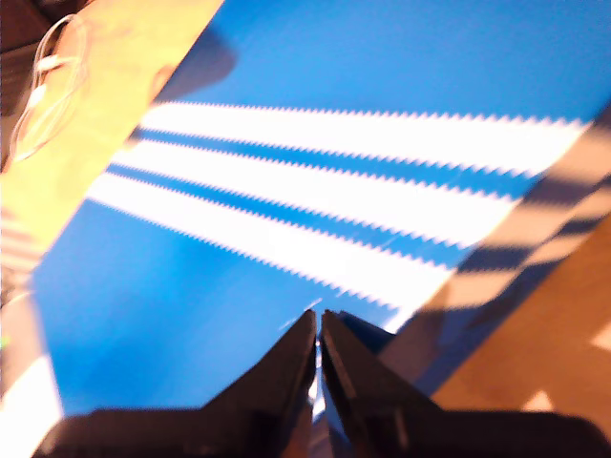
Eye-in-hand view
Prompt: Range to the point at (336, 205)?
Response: 15.0 centimeters

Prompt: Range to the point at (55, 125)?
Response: 56.2 centimeters

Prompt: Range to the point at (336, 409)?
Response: 10.0 centimeters

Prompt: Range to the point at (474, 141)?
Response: 12.9 centimeters

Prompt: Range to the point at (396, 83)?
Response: 15.2 centimeters

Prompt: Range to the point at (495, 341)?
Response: 21.3 centimeters

